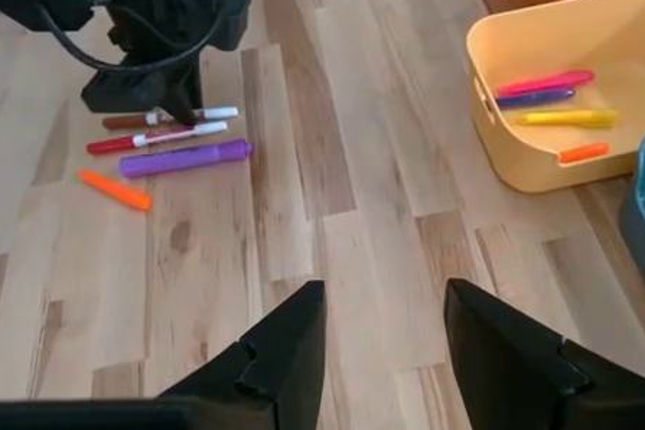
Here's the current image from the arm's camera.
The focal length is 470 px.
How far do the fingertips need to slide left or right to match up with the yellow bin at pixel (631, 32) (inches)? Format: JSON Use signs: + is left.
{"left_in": -9.7}
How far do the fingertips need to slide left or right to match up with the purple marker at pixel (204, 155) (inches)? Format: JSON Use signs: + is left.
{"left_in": 5.5}
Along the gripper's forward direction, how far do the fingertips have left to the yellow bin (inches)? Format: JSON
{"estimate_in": 13.9}
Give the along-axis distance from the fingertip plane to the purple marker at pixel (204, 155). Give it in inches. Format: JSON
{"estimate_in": 12.8}
